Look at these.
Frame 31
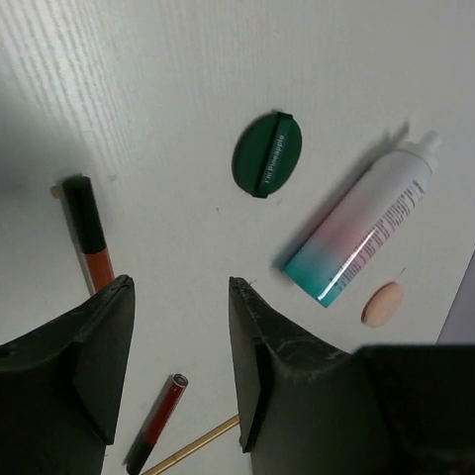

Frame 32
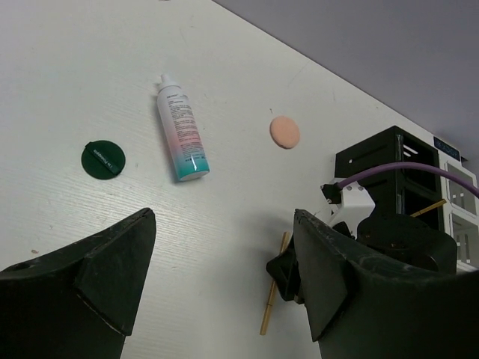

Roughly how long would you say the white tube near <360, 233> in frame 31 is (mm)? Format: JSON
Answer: {"result_mm": 155}
